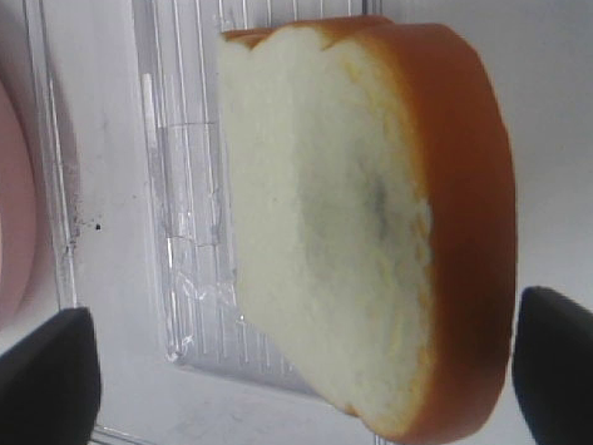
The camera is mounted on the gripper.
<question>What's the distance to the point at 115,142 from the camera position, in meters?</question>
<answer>The depth is 0.287 meters.</answer>
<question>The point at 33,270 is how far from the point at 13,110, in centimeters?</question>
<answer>Close to 8.7 centimeters.</answer>
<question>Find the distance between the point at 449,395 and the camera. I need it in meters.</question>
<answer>Its depth is about 0.130 meters.</answer>
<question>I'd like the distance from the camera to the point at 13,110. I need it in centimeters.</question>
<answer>29.1 centimeters from the camera.</answer>
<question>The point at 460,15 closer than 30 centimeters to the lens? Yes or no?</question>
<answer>yes</answer>
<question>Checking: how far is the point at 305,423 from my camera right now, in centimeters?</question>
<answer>27.8 centimeters or so.</answer>
